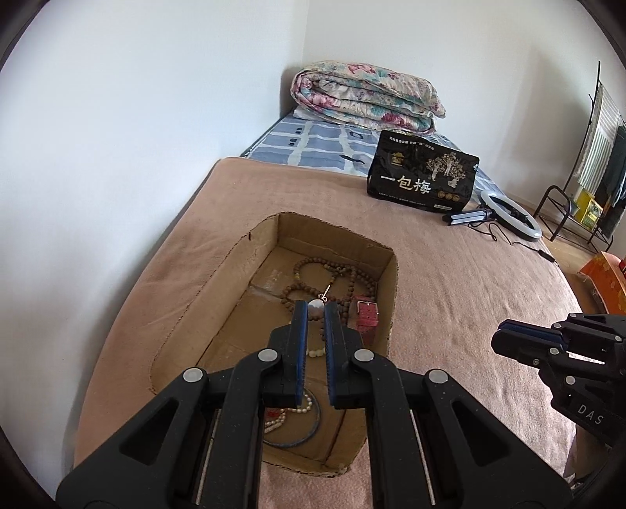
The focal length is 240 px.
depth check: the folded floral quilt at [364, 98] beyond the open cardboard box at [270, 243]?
yes
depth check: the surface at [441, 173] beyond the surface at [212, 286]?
yes
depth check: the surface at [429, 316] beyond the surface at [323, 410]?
yes
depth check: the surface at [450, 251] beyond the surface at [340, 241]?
yes
